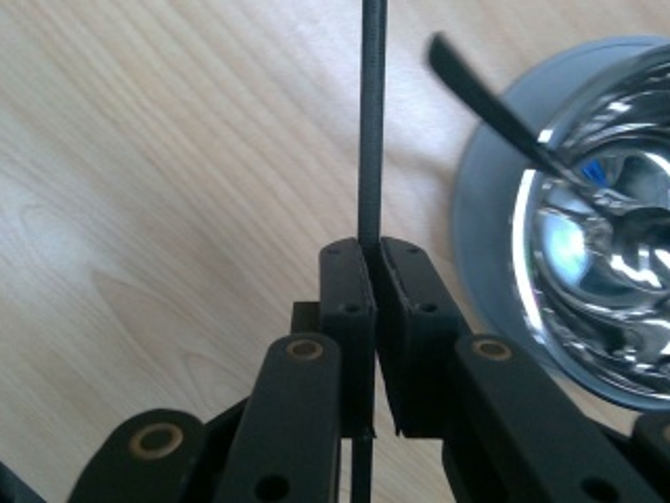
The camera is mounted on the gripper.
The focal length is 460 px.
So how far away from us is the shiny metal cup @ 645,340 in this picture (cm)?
20 cm
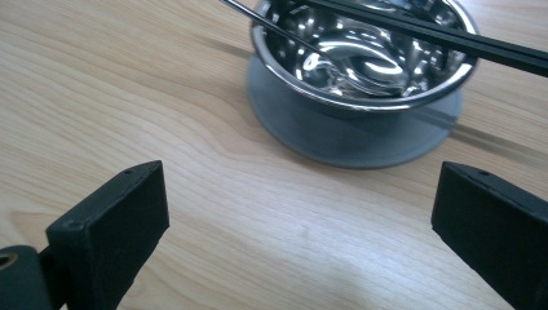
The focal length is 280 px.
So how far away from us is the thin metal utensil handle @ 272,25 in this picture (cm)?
18 cm
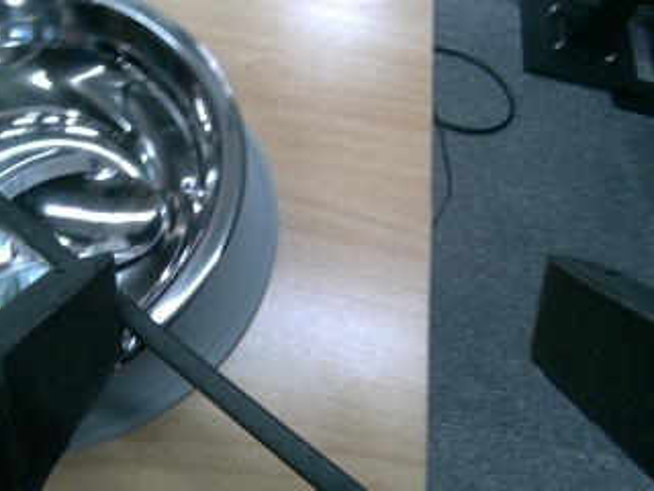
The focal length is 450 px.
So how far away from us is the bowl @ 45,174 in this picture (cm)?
15 cm
